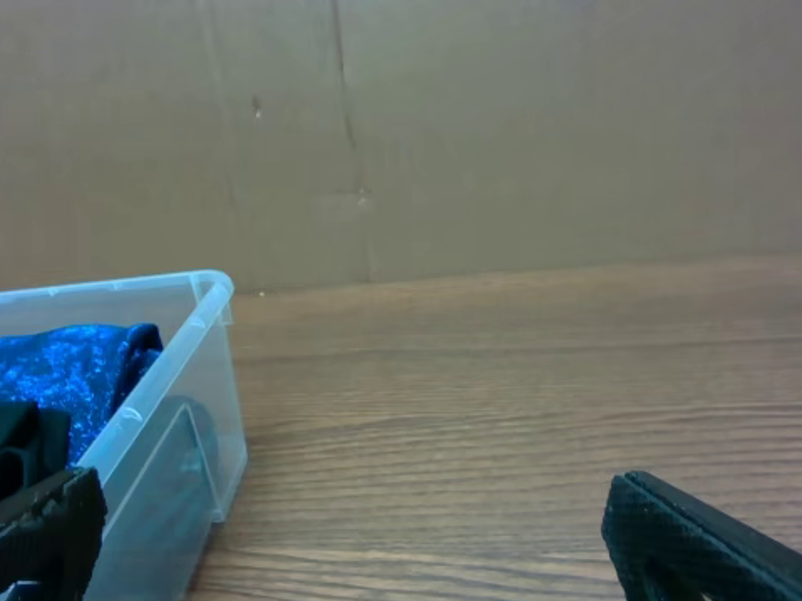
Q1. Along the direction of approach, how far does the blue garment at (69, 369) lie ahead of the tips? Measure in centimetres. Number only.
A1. 18.1

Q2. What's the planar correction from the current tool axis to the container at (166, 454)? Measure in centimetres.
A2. left 9.5, down 11.3

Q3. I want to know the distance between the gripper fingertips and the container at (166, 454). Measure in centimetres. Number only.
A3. 20.6

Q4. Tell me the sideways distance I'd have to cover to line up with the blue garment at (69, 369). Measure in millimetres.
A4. left 157

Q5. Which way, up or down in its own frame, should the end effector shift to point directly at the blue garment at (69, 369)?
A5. down

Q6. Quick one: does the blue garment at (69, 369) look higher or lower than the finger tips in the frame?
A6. higher

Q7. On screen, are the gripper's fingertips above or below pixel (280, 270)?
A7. below

